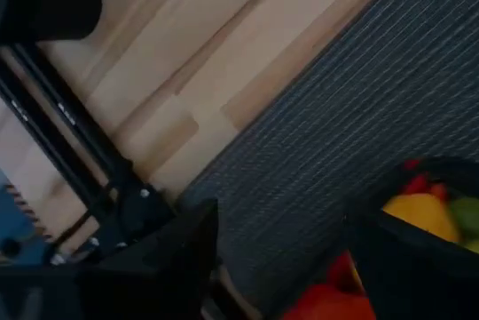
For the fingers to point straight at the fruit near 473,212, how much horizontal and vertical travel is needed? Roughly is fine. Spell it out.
right by thirteen centimetres / down by four centimetres

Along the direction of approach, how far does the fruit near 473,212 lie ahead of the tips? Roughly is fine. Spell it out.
seven centimetres

